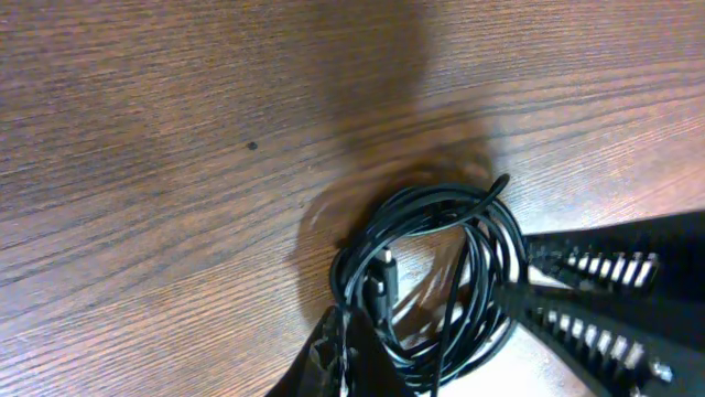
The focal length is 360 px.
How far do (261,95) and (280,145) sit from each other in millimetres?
18

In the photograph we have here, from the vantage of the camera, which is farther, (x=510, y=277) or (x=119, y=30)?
(x=510, y=277)

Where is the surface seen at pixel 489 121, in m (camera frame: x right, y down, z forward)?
(0.068, -0.039, 0.179)

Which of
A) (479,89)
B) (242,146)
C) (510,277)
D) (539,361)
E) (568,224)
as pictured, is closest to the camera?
(242,146)

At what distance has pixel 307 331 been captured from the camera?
15.6cm

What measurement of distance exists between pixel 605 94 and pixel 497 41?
0.11m

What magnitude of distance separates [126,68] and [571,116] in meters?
0.22

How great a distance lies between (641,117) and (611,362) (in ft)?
0.63

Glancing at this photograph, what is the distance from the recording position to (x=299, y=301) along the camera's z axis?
150mm

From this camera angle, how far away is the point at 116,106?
0.10 metres

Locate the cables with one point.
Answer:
(495, 236)

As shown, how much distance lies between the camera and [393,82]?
14.6 cm

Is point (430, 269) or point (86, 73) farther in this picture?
point (430, 269)

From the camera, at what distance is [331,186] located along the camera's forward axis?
0.472ft

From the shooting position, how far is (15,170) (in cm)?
9.6

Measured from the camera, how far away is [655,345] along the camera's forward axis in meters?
0.12

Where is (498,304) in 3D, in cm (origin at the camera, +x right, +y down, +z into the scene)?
(7.1, 5.2, 17.5)

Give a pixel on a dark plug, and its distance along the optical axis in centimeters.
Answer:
(380, 279), 15.8 centimeters

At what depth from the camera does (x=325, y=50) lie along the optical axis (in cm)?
12.9
